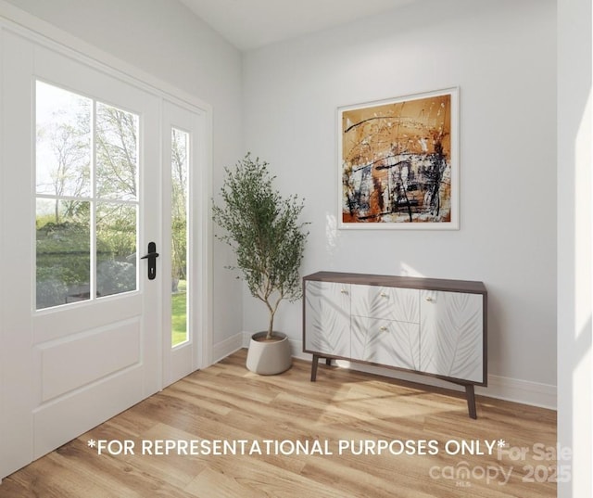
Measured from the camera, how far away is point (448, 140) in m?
2.40

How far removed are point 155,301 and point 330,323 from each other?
4.04 feet

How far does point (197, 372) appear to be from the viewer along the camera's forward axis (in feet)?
8.95

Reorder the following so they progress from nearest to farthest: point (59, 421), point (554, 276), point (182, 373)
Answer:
point (59, 421), point (554, 276), point (182, 373)

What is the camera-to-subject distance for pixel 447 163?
2.40 meters

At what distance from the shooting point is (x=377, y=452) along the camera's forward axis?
5.77ft

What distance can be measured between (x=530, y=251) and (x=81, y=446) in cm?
284

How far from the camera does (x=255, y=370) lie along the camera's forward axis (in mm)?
2676

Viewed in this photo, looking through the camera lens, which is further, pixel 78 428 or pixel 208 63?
pixel 208 63

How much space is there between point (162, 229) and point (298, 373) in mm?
1495

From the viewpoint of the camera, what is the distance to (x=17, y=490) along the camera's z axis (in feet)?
4.96

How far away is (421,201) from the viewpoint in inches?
98.0

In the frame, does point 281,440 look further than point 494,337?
No

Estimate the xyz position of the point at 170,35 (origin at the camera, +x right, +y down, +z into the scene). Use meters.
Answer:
(-0.88, -1.49, 2.41)

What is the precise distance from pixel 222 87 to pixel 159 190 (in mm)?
1163

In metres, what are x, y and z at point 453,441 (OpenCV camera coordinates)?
(0.83, 1.02, 1.84)

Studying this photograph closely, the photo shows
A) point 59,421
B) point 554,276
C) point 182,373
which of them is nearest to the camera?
point 59,421

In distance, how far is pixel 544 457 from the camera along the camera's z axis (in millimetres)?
1722

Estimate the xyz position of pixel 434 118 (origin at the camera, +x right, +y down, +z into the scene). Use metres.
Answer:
(0.97, -0.92, 2.43)

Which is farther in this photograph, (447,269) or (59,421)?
(447,269)

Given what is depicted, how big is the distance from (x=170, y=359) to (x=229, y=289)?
785 millimetres

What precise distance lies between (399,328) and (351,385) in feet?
1.95

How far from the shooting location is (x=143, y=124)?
224 cm
